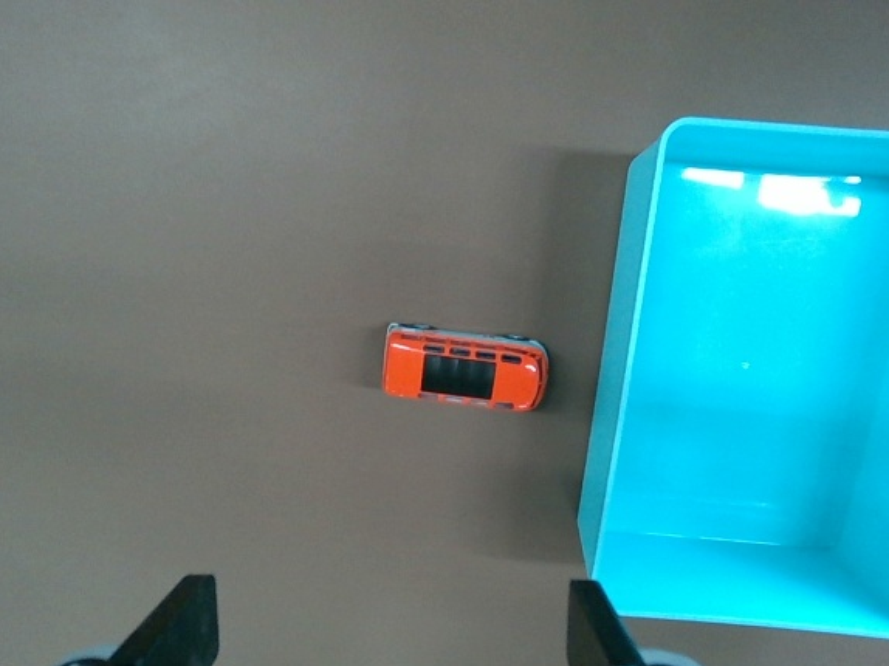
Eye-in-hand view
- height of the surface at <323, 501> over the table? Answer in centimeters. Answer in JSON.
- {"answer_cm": 0}
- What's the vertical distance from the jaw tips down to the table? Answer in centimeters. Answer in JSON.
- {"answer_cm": 32}
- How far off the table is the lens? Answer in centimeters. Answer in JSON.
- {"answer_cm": 46}
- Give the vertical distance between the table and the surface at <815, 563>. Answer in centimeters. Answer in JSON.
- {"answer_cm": 2}
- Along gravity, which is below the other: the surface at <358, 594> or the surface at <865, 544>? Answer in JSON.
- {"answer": "surface at <358, 594>"}
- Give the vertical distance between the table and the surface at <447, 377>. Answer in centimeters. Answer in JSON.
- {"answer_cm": 6}
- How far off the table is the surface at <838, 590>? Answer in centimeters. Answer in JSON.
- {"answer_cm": 6}
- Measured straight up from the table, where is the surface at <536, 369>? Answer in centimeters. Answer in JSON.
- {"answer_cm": 5}
